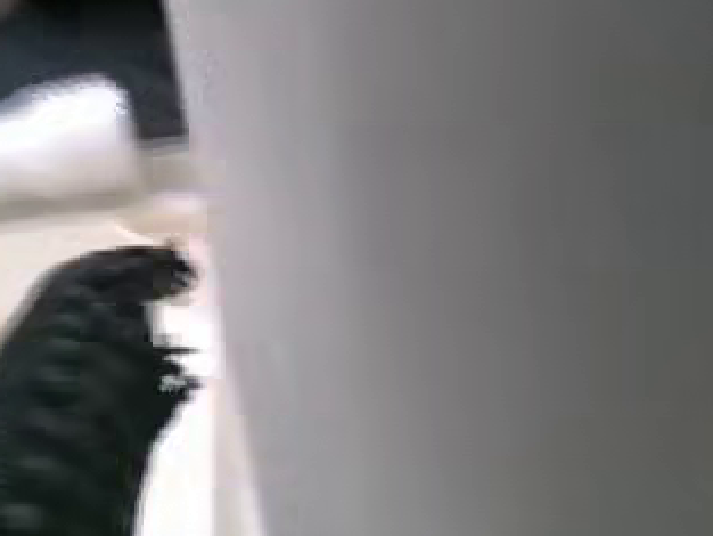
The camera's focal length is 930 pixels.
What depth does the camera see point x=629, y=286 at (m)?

0.057 metres

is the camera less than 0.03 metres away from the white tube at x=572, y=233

No

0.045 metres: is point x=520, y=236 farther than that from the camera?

Yes

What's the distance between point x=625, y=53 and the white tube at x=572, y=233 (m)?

0.012 metres

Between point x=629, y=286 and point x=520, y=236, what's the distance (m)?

0.007 metres

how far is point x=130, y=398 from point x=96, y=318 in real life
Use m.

0.008 metres

